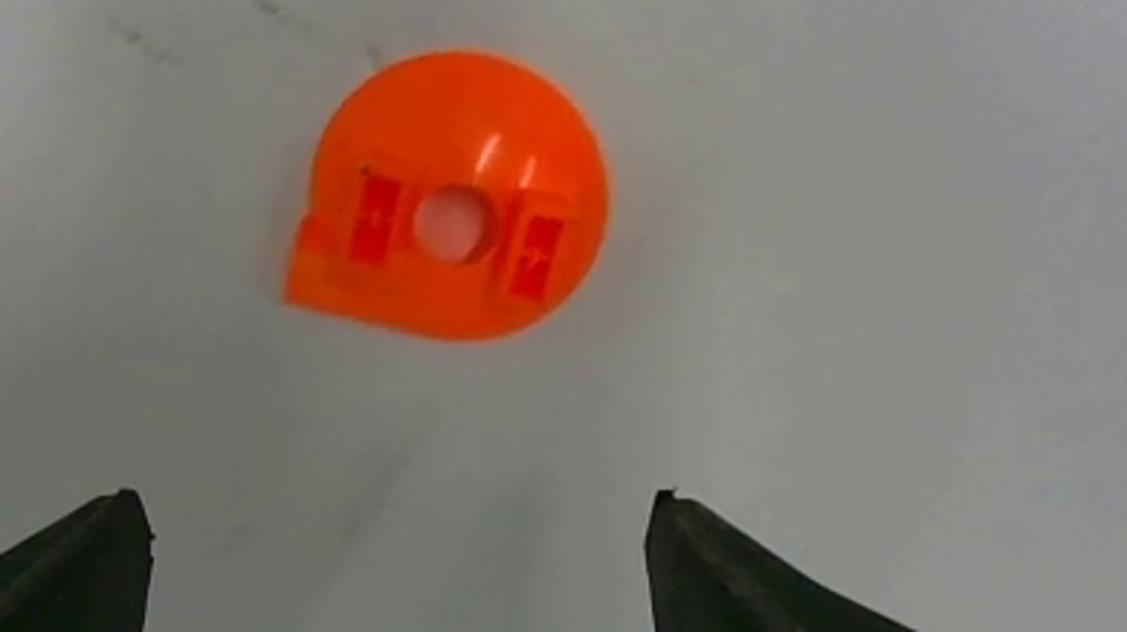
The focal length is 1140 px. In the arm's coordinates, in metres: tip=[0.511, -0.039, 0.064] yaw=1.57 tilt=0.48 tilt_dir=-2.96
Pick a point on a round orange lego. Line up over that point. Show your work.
Round orange lego: at (450, 224)
Going straight down, the gripper lands at: (432, 384)
Gap right in the picture ≈ 0.004 m
Gap up in the picture ≈ 0.029 m
Picture right, in the arm's axes = (cos(yaw), sin(yaw)) = (cos(1.57), sin(1.57)) = (0.001, 1.000)
Picture up, in the arm's axes = (-sin(yaw), cos(yaw)) = (-1.000, 0.001)
Move = gap right · picture right + gap up · picture up = 0.004 · (0.001, 1.000) + 0.029 · (-1.000, 0.001) = (-0.029, 0.004) m
New position = tip + move = (0.511, -0.039) + (-0.029, 0.004) = (0.482, -0.035) m
Length of the move = √((-0.029)² + 0.004²) = 0.029 m
Lined up before the move (within 0.02 m)? 0.029 ≥ 0.02, so no
